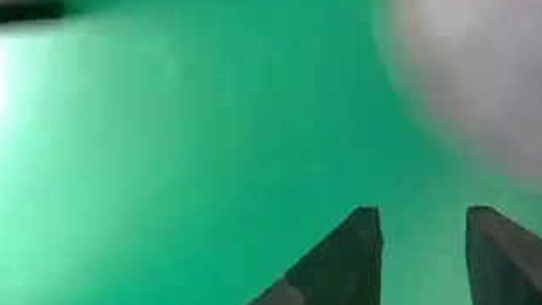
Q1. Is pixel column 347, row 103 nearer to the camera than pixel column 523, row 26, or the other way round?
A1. Pixel column 523, row 26.

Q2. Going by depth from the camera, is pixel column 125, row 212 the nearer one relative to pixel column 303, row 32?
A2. No.

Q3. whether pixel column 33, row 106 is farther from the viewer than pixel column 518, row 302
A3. Yes.

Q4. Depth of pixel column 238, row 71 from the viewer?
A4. 18.0cm.

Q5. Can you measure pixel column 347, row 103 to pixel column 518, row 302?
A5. 10.2cm.

